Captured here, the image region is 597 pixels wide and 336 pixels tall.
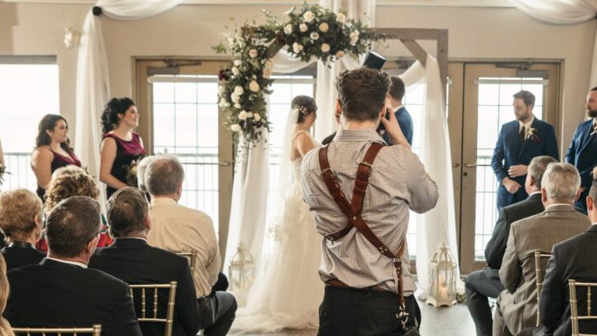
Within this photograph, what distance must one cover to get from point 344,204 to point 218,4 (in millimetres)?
5979

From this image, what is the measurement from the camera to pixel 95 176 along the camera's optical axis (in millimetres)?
8240

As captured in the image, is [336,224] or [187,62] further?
[187,62]

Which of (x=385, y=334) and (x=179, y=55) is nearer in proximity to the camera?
(x=385, y=334)

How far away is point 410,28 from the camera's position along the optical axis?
26.3ft

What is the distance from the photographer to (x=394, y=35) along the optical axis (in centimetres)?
743

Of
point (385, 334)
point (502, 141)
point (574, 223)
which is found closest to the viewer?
point (385, 334)

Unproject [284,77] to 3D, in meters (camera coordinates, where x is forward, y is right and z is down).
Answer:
(8.90, -0.13, -0.86)

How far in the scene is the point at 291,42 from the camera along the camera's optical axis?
6750 mm

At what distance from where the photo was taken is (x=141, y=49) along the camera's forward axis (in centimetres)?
866

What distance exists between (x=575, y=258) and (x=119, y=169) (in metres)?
3.92

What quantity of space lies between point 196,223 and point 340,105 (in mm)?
1784

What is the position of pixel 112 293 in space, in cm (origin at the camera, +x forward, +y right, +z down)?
(309, -62, 42)

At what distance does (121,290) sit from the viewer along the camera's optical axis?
3121mm

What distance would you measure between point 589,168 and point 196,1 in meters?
3.85

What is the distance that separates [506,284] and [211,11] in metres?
4.85

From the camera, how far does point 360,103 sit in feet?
9.63

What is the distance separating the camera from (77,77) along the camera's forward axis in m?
8.61

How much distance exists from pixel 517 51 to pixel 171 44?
320 cm

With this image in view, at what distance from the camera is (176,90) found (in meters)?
8.82

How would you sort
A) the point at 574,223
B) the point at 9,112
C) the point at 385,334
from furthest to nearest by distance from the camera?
the point at 9,112
the point at 574,223
the point at 385,334

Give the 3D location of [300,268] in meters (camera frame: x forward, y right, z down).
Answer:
(6.60, 0.02, 0.73)

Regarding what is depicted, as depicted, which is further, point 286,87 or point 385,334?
point 286,87
